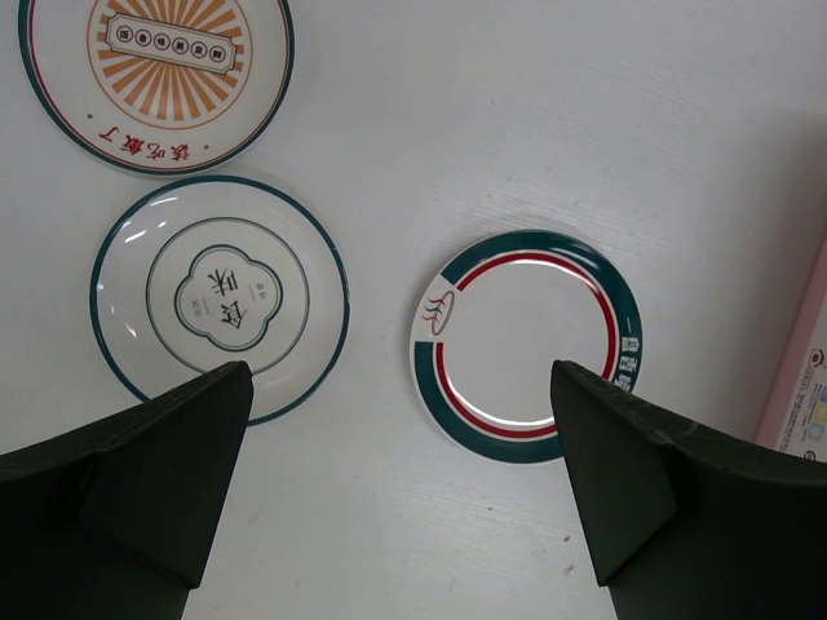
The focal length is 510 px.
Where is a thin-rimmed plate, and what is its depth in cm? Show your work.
Location: (216, 271)
Endpoints: (94, 266), (347, 323)
Apparent span = sqrt((347 - 94)^2 + (323 - 266)^2) = 259 px
Actual span: about 18.3 cm
Distance = focal length * actual span / apparent span = 510 * 18.3 / 259 = 36.0 cm
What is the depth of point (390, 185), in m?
0.373
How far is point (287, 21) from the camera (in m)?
0.353
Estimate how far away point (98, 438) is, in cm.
8.8
